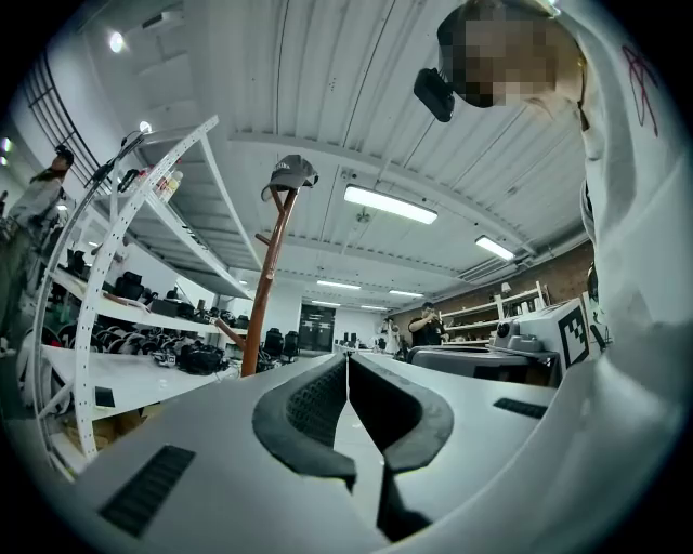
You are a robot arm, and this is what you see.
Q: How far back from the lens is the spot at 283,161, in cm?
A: 46.5 cm
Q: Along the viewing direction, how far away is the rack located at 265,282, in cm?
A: 33.5 cm
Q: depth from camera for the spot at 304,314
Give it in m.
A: 5.013 m
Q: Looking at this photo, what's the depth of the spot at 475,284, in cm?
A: 415.2 cm
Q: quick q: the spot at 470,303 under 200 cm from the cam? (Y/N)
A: N
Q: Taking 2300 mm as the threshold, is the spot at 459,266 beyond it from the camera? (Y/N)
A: Y
